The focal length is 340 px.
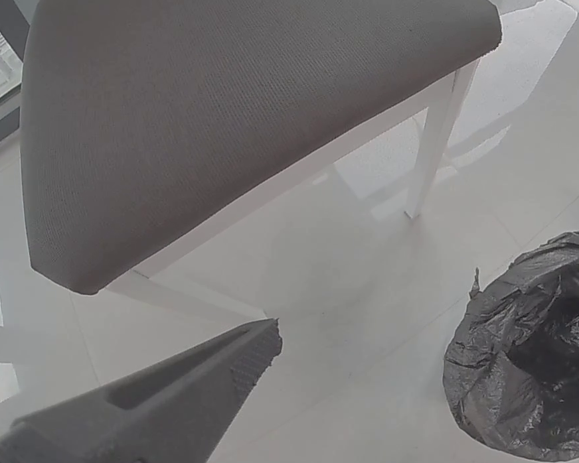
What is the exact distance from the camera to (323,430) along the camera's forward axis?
21.17 inches

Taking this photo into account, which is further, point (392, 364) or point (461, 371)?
point (392, 364)

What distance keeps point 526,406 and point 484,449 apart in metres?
0.258

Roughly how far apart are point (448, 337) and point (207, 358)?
1.799 ft

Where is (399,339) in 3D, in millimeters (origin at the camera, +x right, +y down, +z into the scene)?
(170, 184, 553)

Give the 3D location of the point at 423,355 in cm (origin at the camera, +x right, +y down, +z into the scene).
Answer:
(20.5, 21.3, 53.6)

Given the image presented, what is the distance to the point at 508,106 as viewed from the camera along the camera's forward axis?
64.1cm

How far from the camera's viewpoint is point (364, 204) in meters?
0.639

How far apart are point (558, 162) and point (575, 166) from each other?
4.5 centimetres

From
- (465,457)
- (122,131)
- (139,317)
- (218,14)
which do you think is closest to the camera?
(122,131)

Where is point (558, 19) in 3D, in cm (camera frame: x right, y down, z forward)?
(79.6, -65.3, 69.8)

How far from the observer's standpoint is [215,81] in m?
0.210

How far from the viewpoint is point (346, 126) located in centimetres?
20.7

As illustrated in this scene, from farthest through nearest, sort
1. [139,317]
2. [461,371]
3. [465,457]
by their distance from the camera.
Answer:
[139,317] → [465,457] → [461,371]

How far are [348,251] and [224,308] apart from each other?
27.1 centimetres

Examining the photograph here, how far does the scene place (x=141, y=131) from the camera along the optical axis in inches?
8.18

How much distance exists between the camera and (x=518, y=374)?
11.28 inches

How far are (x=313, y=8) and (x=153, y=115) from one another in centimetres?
13.3

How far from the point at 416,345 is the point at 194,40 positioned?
1.729ft

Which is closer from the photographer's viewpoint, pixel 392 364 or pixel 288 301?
pixel 392 364

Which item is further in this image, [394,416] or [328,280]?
[328,280]

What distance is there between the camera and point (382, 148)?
2.205 feet

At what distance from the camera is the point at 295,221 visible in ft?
2.148
